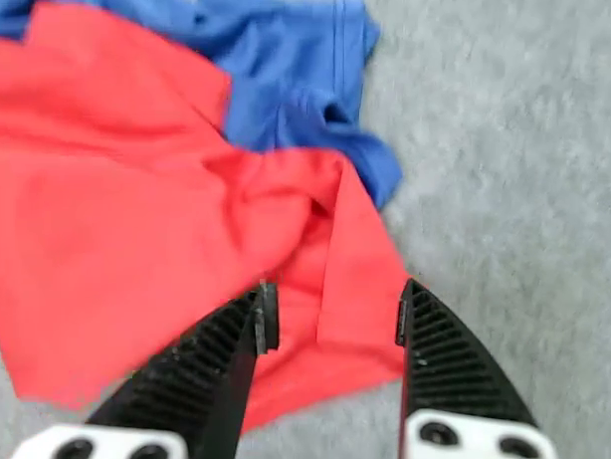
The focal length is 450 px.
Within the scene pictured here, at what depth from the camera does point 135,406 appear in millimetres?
83

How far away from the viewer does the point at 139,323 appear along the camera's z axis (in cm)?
25.5

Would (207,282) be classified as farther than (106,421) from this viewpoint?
Yes

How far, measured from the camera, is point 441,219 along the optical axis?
0.27 m

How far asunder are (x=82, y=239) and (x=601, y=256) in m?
0.31

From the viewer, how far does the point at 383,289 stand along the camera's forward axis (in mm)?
252

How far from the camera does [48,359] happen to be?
0.26 m

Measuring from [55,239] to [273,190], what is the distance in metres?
0.13

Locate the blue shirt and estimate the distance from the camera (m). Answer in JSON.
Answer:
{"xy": [278, 77], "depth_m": 0.256}

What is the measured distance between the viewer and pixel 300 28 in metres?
0.26

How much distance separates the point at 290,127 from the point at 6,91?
0.16 meters

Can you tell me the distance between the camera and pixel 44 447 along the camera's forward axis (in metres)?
0.07

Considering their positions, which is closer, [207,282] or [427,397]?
[427,397]

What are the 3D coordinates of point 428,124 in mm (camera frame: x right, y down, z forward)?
(74, -63, 273)

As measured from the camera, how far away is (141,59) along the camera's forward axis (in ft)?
0.84

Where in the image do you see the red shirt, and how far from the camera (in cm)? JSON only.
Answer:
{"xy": [138, 248], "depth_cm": 25.9}

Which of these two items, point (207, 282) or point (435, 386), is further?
point (207, 282)

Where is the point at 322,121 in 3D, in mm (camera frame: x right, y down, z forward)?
(10, -59, 249)
